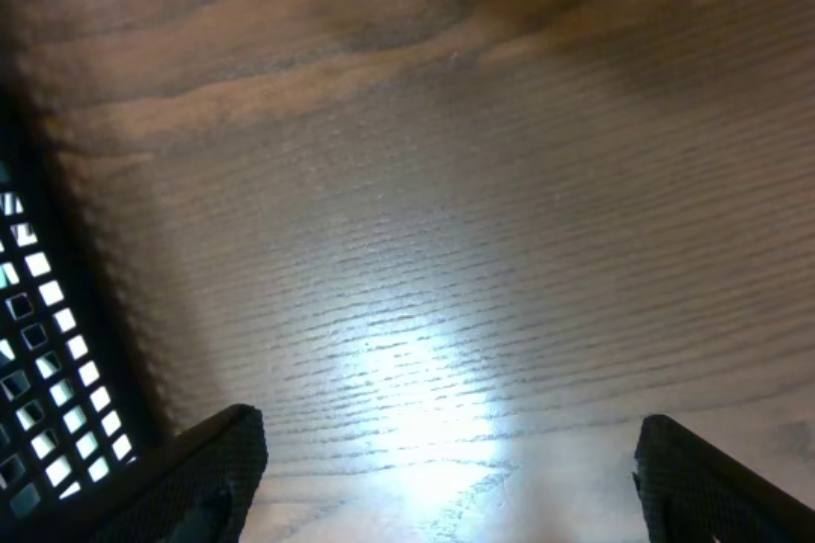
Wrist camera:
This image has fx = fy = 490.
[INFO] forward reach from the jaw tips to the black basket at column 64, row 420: 7.2 cm
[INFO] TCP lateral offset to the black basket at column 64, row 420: left: 14.7 cm
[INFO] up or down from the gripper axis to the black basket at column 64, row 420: down
